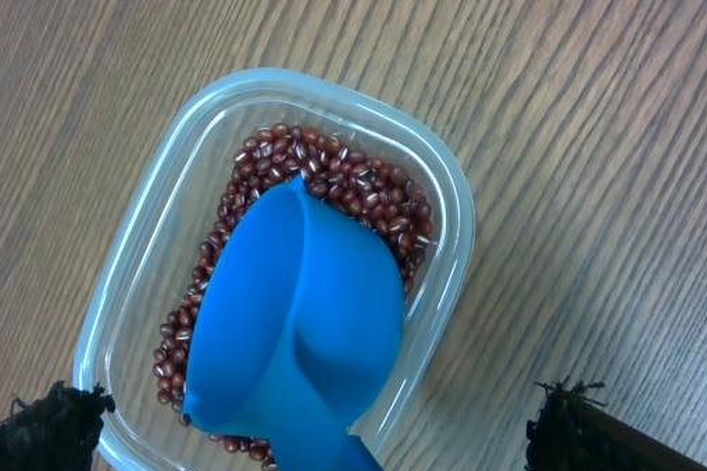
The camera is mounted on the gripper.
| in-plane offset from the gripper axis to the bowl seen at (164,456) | Left: 60 mm, then down: 71 mm. |
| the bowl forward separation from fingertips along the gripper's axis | 50 mm. |
